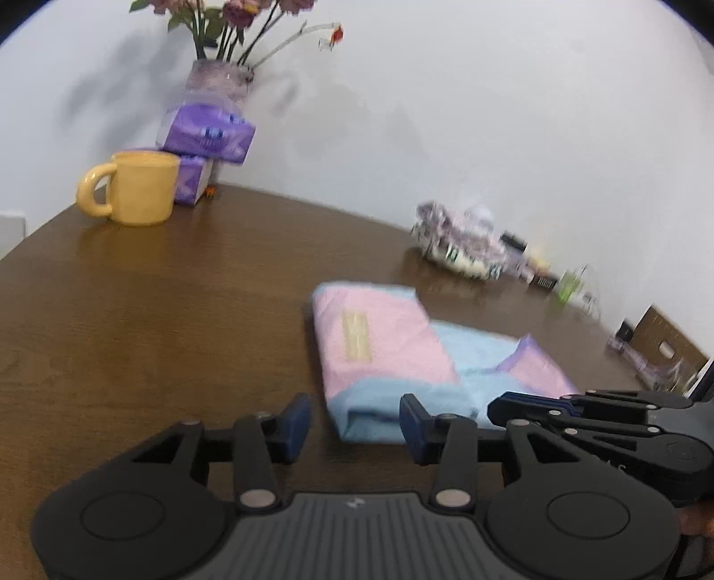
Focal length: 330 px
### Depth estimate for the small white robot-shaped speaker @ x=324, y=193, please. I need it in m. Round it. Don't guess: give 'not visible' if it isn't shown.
not visible

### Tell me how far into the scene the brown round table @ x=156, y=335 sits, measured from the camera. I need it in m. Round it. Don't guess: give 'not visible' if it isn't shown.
around 0.20 metres

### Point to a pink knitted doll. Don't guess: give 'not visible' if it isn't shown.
not visible

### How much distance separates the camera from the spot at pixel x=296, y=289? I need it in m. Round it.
around 0.33 metres

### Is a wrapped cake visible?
no

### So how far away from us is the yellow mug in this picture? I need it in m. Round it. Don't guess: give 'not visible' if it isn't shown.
around 0.30 metres

